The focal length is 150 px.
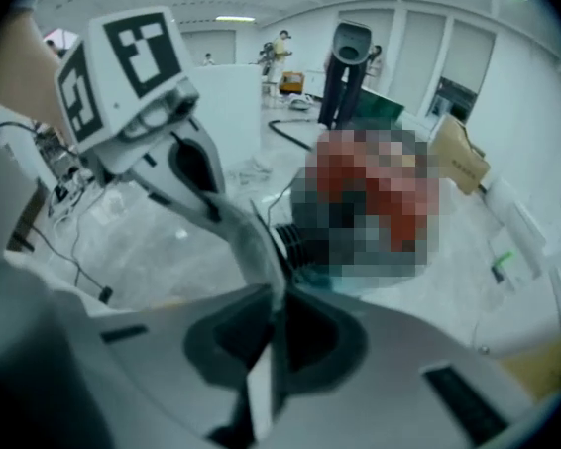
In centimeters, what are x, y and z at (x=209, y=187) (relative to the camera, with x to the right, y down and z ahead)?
(-7.8, -4.0, 15.2)

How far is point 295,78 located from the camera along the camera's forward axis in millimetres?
3182

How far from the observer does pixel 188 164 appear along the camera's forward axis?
0.137 meters

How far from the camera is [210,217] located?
0.145 metres

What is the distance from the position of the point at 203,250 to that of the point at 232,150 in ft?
2.115

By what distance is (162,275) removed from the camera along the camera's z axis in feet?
1.466

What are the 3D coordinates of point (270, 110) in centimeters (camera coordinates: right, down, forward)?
(-16.2, -177.1, 194.6)

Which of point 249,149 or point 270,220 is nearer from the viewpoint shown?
point 270,220

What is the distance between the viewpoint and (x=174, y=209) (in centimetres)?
12.0

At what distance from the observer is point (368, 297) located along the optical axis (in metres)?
0.476

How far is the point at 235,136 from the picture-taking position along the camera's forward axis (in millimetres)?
789

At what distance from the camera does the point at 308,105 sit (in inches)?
78.27

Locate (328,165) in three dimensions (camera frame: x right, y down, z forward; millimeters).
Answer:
(60, -73, 172)

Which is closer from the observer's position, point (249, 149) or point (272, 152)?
point (249, 149)

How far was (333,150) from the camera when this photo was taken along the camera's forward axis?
0.169m

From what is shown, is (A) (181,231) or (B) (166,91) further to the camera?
(A) (181,231)

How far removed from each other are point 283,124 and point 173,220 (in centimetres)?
155.7

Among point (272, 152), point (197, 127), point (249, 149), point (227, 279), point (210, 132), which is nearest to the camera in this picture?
point (197, 127)

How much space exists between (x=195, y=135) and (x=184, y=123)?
0.053ft

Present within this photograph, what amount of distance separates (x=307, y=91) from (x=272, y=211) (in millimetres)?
4321

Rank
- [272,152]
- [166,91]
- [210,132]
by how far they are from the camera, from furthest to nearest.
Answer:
[272,152], [210,132], [166,91]

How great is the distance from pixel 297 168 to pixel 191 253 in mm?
770

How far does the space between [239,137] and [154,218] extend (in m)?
0.659
